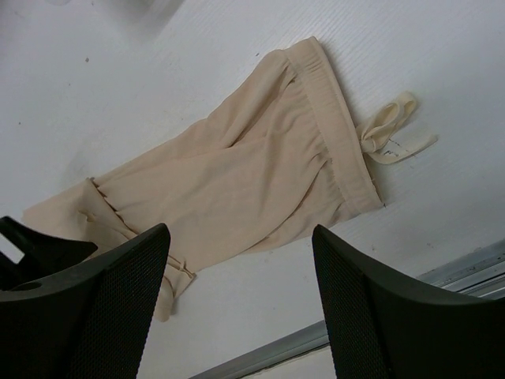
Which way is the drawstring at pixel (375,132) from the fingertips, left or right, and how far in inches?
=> Right: 4.9 inches.
